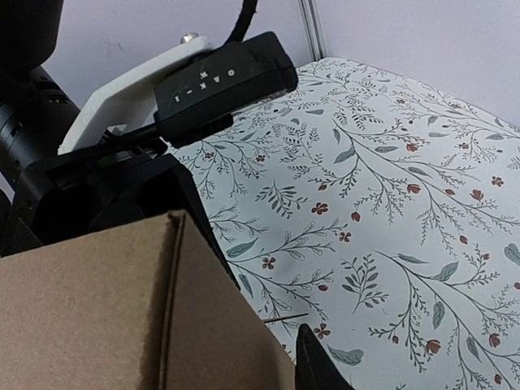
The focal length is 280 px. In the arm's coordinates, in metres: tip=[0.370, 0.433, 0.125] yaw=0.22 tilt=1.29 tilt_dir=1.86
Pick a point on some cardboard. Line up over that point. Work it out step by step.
Cardboard: at (131, 306)
Where the gripper would land: (264, 336)
Error right in the image ≈ -0.007 m
Error up in the image ≈ -0.017 m, ignoring height (the point only appears above the landing spot because of the viewpoint)
Image right, in the arm's axes = (cos(yaw), sin(yaw)) = (cos(0.22), sin(0.22)) = (0.976, 0.218)
Image up, in the arm's axes = (-sin(yaw), cos(yaw)) = (-0.218, 0.976)
Move = error right × image right + error up × image up = -0.007 × (0.976, 0.218) + (-0.017) × (-0.218, 0.976) = (-0.003, -0.018) m
New position = tip + move = (0.370, 0.433) + (-0.003, -0.018) = (0.367, 0.415) m
Length of the move = √((-0.003)² + (-0.018)²) = 0.018 m
Already lined up (within 0.02 m)? 0.018 < 0.02, so yes
